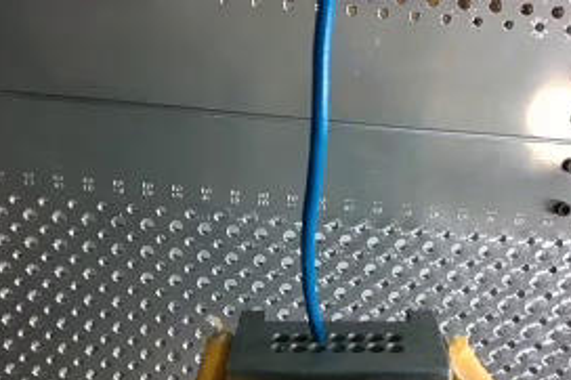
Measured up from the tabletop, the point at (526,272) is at 0 centimetres.
